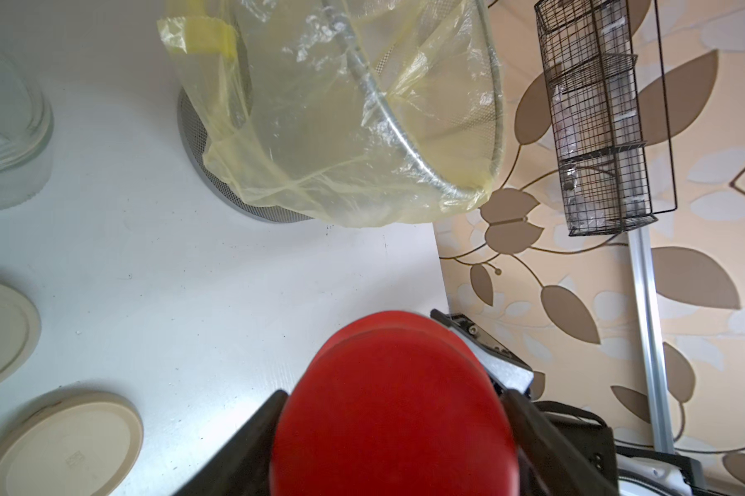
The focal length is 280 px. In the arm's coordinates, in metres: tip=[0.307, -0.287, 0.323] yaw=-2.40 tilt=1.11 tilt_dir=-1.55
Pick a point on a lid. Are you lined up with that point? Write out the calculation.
Lid: pixel (73, 450)
Where the gripper would land, going straight down: (148, 357)
Gap right in the picture ≈ -0.035 m
Gap up in the picture ≈ -0.065 m
Picture right, in the arm's axes = (cos(yaw), sin(yaw)) = (cos(-2.40), sin(-2.40)) = (-0.737, -0.675)
Picture up, in the arm's axes = (-sin(yaw), cos(yaw)) = (0.675, -0.737)
Move = gap right × picture right + gap up × picture up = -0.035 × (-0.737, -0.675) + (-0.065) × (0.675, -0.737) = (-0.018, 0.072) m
Goal = tip + move = (0.307, -0.287) + (-0.018, 0.072) = (0.289, -0.215) m
Distance to move = √((-0.018)² + 0.072²) = 0.074 m
Lined up (within 0.02 m)? 0.074 ≥ 0.02, so no
